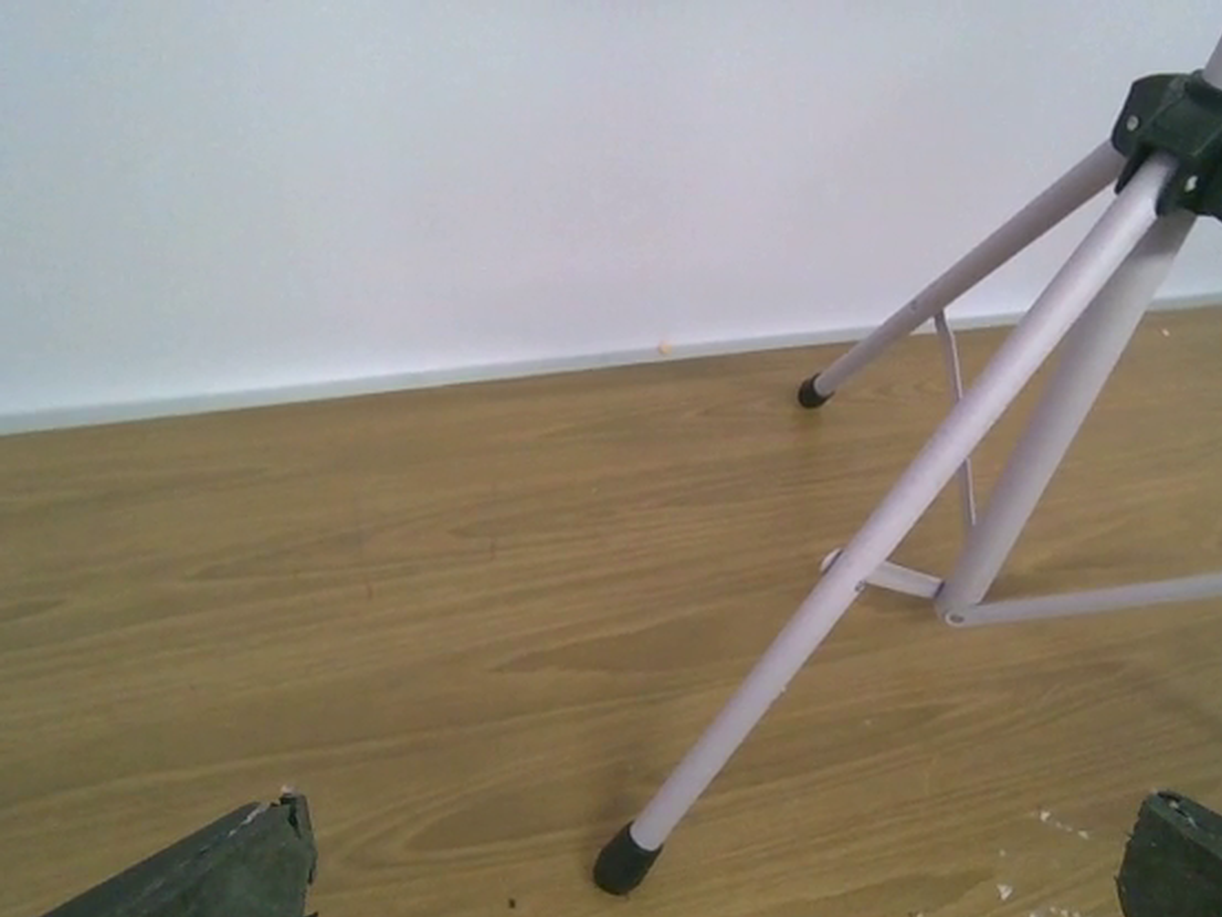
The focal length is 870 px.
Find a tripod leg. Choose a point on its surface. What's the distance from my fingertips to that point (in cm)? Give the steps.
Where the fingertips would meet: pixel (710, 850), depth ≈ 9.5 cm
Tripod leg: pixel (622, 867), depth ≈ 32.7 cm
Ahead = object depth - fingertip depth = 32.7 - 9.5 = 23.2 cm
Right of the fingertips ≈ -3.2 cm
Down from the fingertips ≈ 9.0 cm
Straight-line distance = √(ahead² + right² + down²) = √(23.2² + (-3.2)² + 9.0²) = 25.1 cm
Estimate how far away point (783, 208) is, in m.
0.565
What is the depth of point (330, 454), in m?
0.483
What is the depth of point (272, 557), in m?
0.429
